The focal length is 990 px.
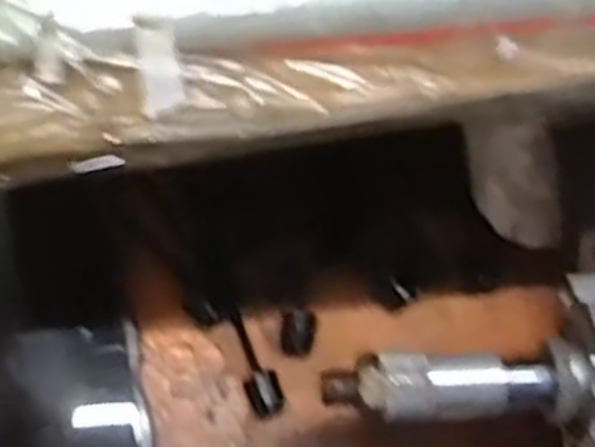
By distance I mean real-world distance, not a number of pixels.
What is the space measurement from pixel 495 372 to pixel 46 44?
0.181m

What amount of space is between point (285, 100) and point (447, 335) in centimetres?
16.4

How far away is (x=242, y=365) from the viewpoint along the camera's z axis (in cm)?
40.6

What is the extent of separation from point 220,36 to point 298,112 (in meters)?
0.031

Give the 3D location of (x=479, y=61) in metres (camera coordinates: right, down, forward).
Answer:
(0.051, -0.046, 0.292)

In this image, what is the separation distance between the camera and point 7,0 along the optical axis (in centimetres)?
28.2

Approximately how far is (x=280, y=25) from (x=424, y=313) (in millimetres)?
174

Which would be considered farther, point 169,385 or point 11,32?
point 169,385

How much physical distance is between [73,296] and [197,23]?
9.17 inches

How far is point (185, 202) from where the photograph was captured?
0.413 metres

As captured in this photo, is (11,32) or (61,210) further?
(61,210)

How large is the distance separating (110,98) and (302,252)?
15.7 cm

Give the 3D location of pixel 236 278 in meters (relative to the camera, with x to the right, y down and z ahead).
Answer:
(-0.026, 0.023, 0.415)

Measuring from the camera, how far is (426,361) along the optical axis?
339mm

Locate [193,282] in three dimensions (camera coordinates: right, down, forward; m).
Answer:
(-0.043, 0.025, 0.410)

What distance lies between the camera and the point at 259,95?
0.953 ft

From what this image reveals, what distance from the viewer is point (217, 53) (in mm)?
287

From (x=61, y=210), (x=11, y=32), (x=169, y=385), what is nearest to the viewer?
(x=11, y=32)

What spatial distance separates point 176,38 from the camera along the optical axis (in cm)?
28.5

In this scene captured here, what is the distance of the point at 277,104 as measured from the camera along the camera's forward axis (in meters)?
0.291

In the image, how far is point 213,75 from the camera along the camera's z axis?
0.288 meters

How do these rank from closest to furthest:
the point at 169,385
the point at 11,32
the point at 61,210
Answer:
the point at 11,32, the point at 169,385, the point at 61,210

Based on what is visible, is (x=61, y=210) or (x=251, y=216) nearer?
(x=251, y=216)
